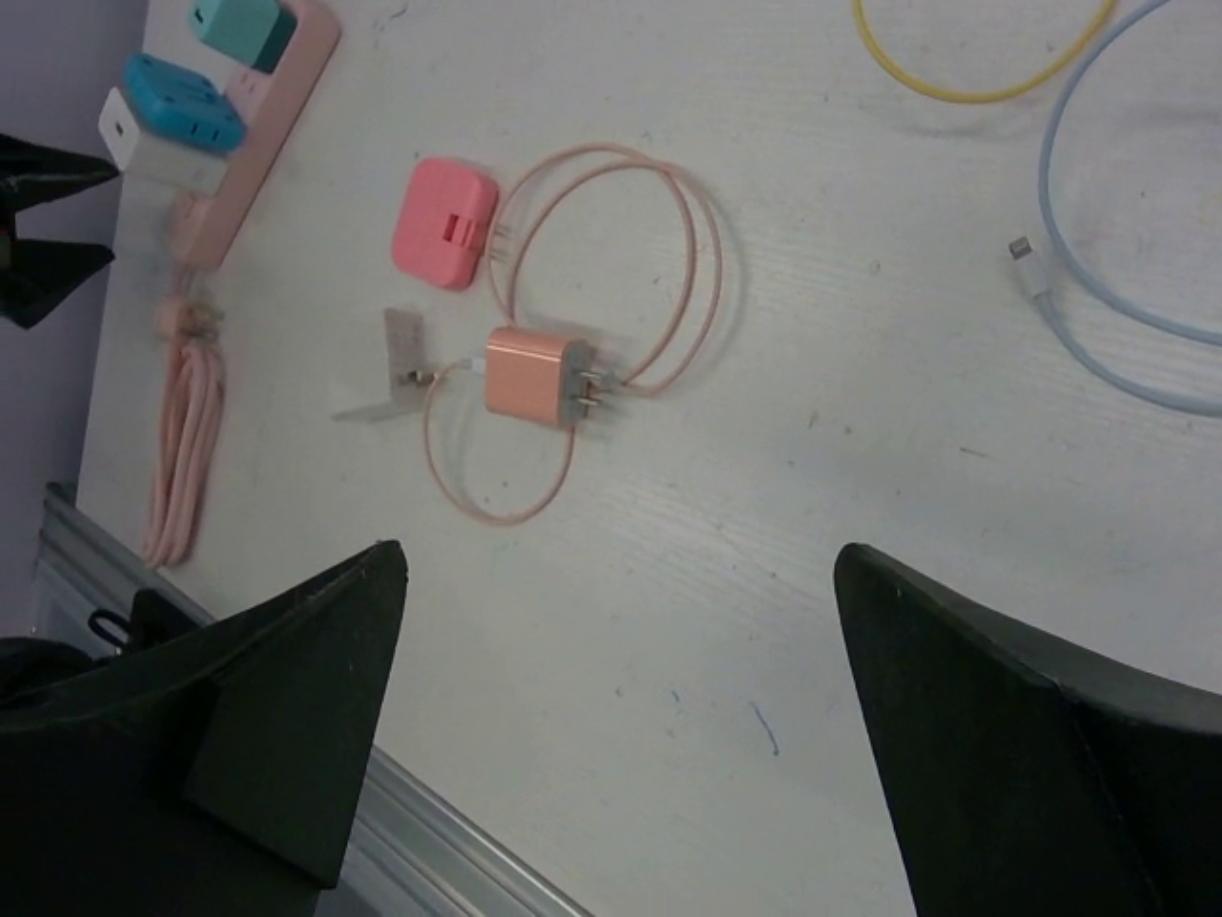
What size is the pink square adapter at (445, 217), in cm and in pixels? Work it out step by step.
Physical span ≈ 6.4 cm
Edges: (427, 281), (461, 164)
Span in pixels = √((461 - 427)² + (281 - 164)²) = 122 px
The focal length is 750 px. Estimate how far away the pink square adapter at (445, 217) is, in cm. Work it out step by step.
Depth = focal length · physical span / span in pixels = 750 · 6.4 / 122 = 39.3 cm
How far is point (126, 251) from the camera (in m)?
0.621
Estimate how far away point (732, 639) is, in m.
0.332
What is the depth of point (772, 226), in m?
0.321
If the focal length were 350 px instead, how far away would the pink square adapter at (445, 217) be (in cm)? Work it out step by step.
Depth = focal length · physical span / span in pixels = 350 · 6.4 / 122 = 18.4 cm
